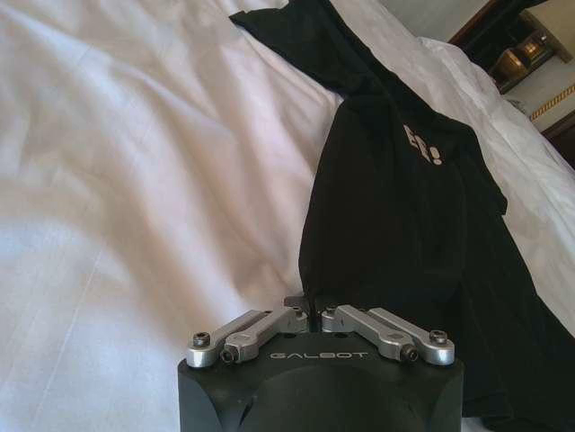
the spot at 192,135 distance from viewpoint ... 25.3 cm
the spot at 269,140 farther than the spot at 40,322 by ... 17.0 cm
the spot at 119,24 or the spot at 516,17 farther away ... The spot at 516,17
